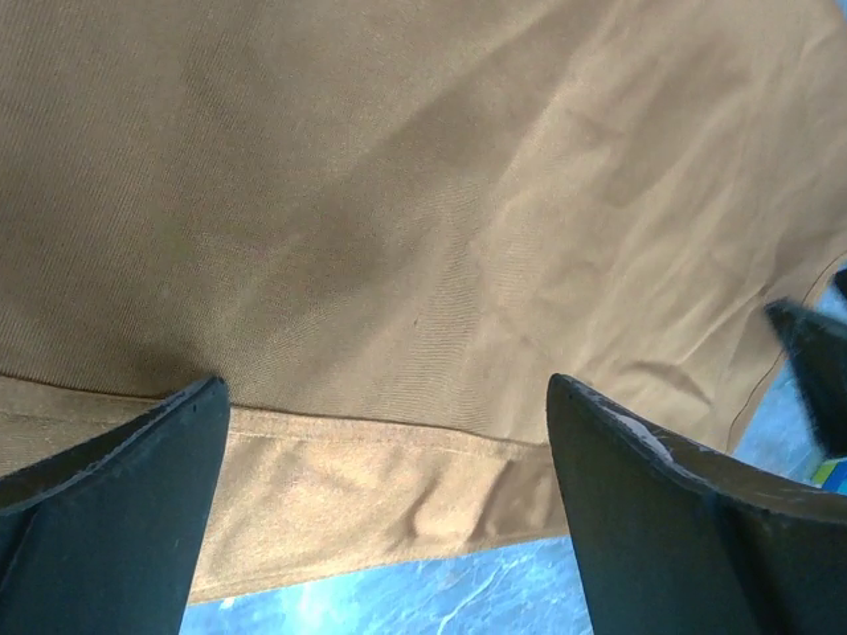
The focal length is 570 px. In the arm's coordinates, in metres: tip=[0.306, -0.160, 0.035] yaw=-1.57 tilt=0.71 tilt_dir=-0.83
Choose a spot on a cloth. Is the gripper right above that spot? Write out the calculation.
Cloth: at (380, 208)
Going straight down, the gripper lands at: (338, 352)
Error right in the picture ≈ 0.014 m
Error up in the picture ≈ 0.042 m
Picture right, in the arm's axes = (cos(yaw), sin(yaw)) = (cos(-1.57), sin(-1.57)) = (0.001, -1.000)
Picture up, in the arm's axes = (-sin(yaw), cos(yaw)) = (1.000, 0.001)
Move = error right × picture right + error up × picture up = 0.014 × (0.001, -1.000) + 0.042 × (1.000, 0.001) = (0.042, -0.014) m
Goal = tip + move = (0.306, -0.160) + (0.042, -0.014) = (0.348, -0.174) m
Length of the move = √(0.042² + (-0.014)²) = 0.044 m
Lined up (within 0.02 m)? 0.044 ≥ 0.02, so no
